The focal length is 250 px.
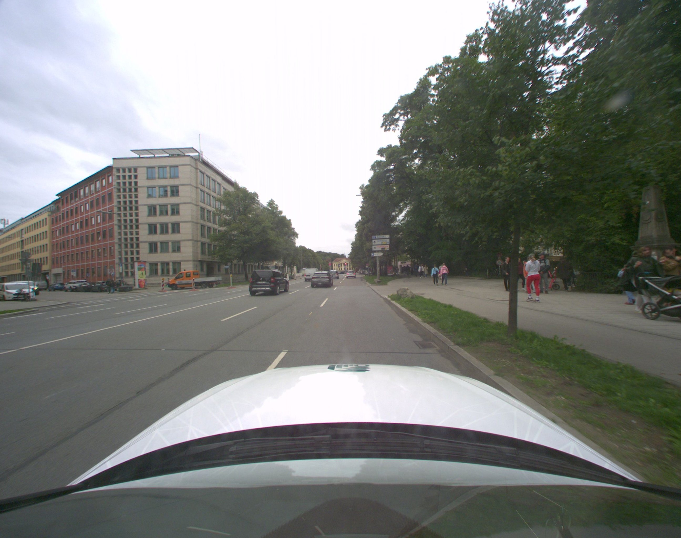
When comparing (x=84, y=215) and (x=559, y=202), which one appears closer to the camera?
(x=559, y=202)

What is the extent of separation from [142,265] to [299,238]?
36.1 meters

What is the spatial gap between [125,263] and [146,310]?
40.6 m

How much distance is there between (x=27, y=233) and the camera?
69821 millimetres

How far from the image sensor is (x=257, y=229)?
4172 cm

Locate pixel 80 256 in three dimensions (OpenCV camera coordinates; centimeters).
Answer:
(-5133, -208, 4945)

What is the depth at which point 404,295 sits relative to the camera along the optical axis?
11.4 metres

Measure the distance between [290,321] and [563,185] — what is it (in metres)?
6.97

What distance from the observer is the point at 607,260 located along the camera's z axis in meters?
10.8

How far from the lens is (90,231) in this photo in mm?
47197

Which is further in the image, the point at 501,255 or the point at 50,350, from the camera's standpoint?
the point at 501,255

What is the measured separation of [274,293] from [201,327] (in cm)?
855

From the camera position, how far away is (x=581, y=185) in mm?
3803

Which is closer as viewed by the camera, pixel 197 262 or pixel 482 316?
pixel 482 316

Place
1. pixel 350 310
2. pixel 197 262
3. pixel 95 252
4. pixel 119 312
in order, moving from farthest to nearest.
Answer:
1. pixel 95 252
2. pixel 197 262
3. pixel 119 312
4. pixel 350 310

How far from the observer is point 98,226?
45224 millimetres

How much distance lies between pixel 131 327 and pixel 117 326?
0.94 metres

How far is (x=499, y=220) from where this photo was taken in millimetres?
5094

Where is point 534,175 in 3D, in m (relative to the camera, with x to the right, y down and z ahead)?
(2.75, -1.31, 3.71)

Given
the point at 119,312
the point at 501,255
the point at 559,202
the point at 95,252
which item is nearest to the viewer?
the point at 559,202

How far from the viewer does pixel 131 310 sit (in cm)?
1189

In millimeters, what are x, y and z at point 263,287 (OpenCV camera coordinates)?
(-4812, 1177, 14944)

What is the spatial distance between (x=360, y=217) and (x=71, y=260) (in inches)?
2341
